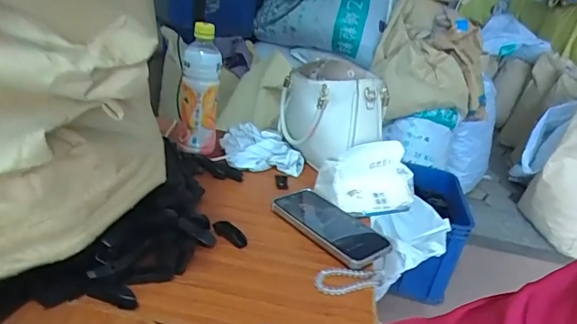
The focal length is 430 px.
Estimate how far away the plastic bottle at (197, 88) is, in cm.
71.1
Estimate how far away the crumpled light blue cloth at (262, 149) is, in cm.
79.2
